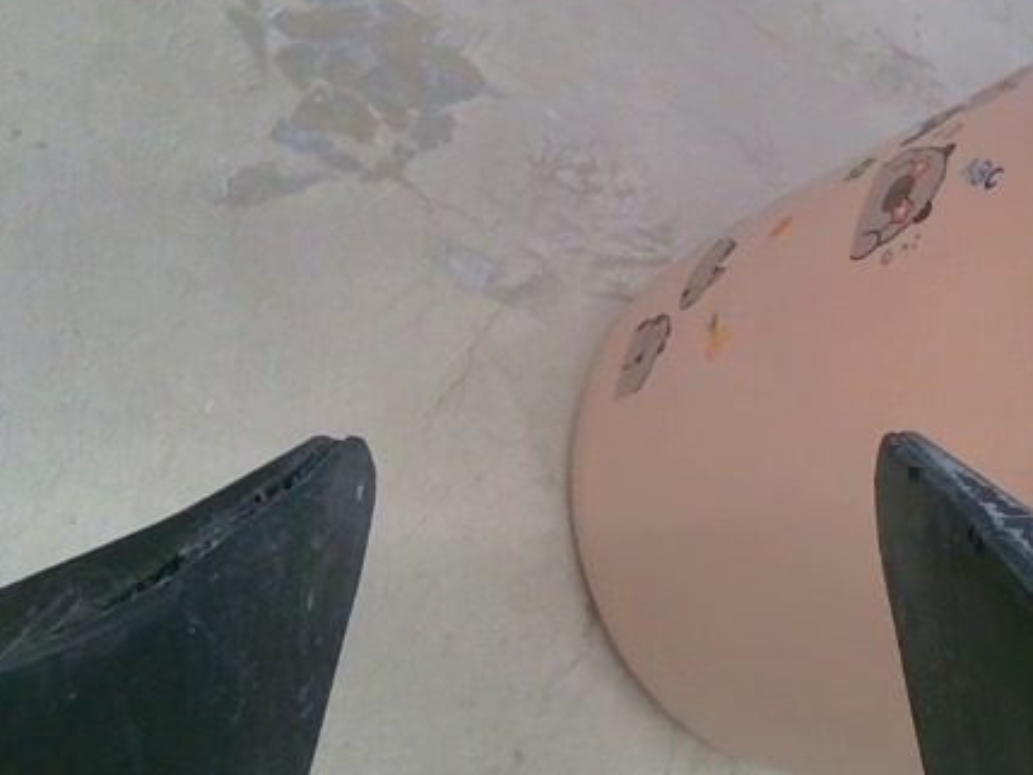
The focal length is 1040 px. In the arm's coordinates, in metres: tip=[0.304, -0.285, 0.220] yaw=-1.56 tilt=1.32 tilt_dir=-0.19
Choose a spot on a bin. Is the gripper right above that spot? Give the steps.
Bin: at (959, 299)
Spot straight below the gripper: (200, 590)
Gap right in the picture ≈ 0.104 m
Gap up in the picture ≈ 0.055 m
Picture right, in the arm's axes = (cos(yaw), sin(yaw)) = (cos(-1.56), sin(-1.56)) = (0.011, -1.000)
Picture up, in the arm's axes = (-sin(yaw), cos(yaw)) = (1.000, 0.011)
Move = gap right · picture right + gap up · picture up = 0.104 · (0.011, -1.000) + 0.055 · (1.000, 0.011) = (0.056, -0.103) m
Goal = tip + move = (0.304, -0.285) + (0.056, -0.103) = (0.360, -0.388) m
Distance to move = √(0.056² + (-0.103)²) = 0.117 m
Lined up (within 0.02 m)? 0.117 ≥ 0.02, so no
